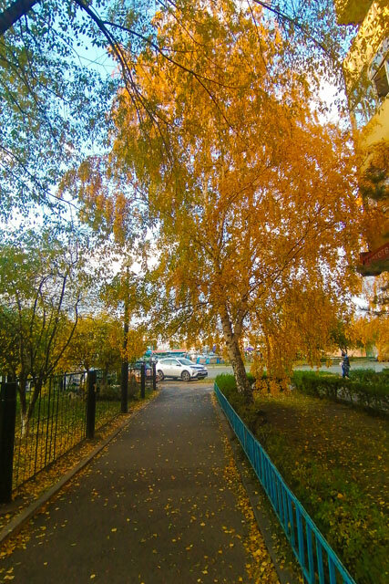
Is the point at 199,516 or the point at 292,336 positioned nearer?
the point at 199,516

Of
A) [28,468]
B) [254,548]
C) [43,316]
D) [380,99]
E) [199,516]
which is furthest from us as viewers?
[380,99]

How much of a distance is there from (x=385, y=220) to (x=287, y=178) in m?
2.18

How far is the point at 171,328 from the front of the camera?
838 cm

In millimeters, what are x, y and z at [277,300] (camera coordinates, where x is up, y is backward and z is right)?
(-187, -7457, 1794)

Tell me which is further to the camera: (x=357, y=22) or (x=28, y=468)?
(x=357, y=22)

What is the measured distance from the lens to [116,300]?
813cm

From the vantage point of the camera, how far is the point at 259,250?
7.11m

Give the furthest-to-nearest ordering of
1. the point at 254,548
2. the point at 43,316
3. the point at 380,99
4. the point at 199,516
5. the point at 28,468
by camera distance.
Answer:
the point at 380,99, the point at 43,316, the point at 28,468, the point at 199,516, the point at 254,548

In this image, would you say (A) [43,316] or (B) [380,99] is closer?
(A) [43,316]

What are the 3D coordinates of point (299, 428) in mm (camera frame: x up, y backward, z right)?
(-3556, -9000, 2736)

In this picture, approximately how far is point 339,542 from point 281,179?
6110 millimetres

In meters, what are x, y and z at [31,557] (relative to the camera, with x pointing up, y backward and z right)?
(-2.51, -3.26, -1.54)

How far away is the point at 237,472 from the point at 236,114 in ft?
19.8

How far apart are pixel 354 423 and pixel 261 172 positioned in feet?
23.7

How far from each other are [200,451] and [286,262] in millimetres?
4088

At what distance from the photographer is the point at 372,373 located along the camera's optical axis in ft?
45.4

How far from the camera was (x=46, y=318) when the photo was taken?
775cm

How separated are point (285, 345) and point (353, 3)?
6211 mm

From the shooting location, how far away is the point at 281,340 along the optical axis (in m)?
8.05

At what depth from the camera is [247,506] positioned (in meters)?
4.27

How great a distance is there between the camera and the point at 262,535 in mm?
3477

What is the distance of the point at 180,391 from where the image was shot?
17984 mm
